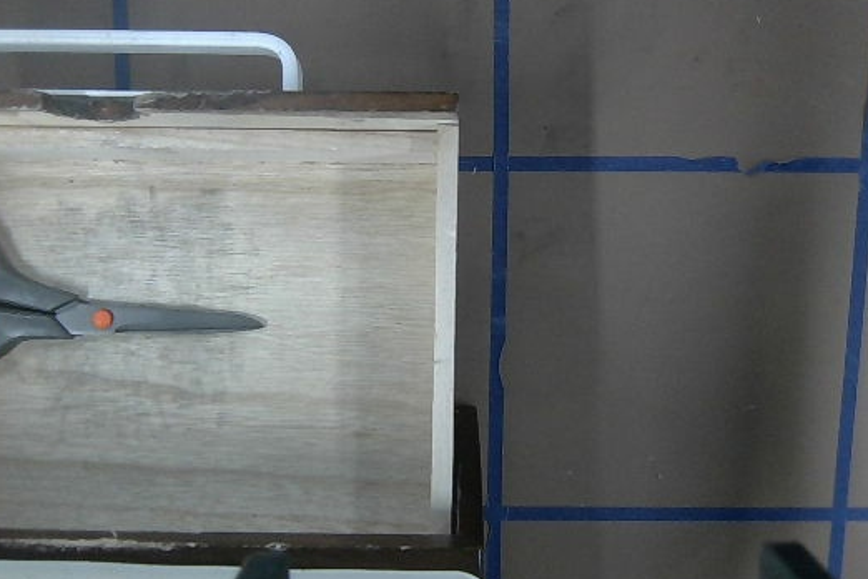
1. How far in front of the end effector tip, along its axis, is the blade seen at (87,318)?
0.237 meters
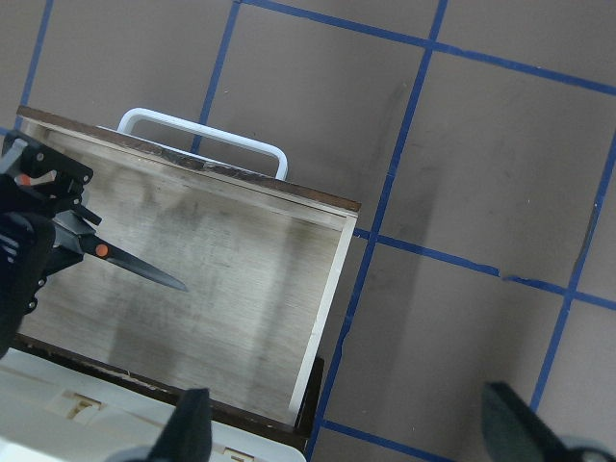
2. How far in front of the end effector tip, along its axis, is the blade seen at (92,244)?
0.229 meters
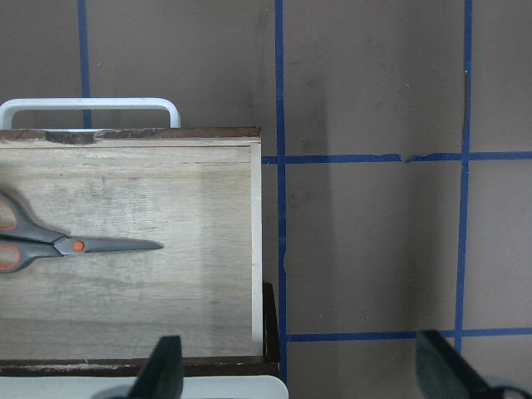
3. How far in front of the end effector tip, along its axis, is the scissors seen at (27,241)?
0.219 meters
